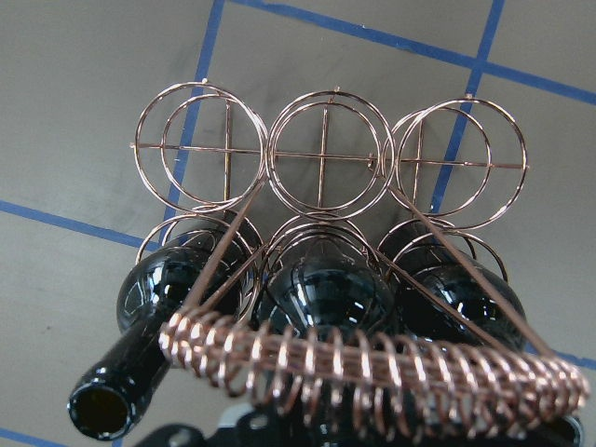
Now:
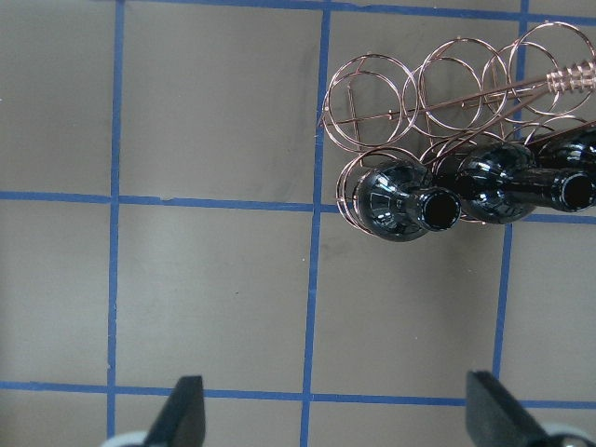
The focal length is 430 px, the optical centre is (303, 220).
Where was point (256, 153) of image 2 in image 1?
[97, 164]
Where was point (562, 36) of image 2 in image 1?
[523, 102]
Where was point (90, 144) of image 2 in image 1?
out of view
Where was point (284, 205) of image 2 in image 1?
[122, 236]
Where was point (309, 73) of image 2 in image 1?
[182, 77]
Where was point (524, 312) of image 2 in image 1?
hidden
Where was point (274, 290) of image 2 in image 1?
[93, 333]
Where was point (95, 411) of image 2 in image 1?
out of view
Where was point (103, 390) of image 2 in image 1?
out of view
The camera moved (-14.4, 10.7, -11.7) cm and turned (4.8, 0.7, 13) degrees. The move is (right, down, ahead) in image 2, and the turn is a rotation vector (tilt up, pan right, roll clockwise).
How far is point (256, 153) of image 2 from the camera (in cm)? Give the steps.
Same point in image 1: (97, 164)
Lens distortion: small
Corrected for the turn = (97, 164) rotated by (-4.8, -0.7, -13) degrees = (88, 248)
Shift in x = 88 - 256 = -168 px
Pixels from centre = 88 - 303 = -215 px
Depth = (focal length * move right - pixels from centre * move ahead) / shift = (430 * (-14.4) - (-215) * (-11.7)) / (-168) = (-6192 - 2515.5) / (-168) = -8707.5 / (-168) = 51.8 cm
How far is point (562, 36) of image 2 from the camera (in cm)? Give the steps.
Same point in image 1: (523, 102)
Lens distortion: small
Corrected for the turn = (523, 102) rotated by (-4.8, -0.7, -13) degrees = (484, 96)
Shift in x = 484 - 562 = -78 px
Pixels from centre = 484 - 303 = 181 px
Depth = (focal length * move right - pixels from centre * move ahead) / shift = (430 * (-14.4) - 181 * (-11.7)) / (-78) = (-6192 - (-2117.7)) / (-78) = -4074.3 / (-78) = 52.2 cm
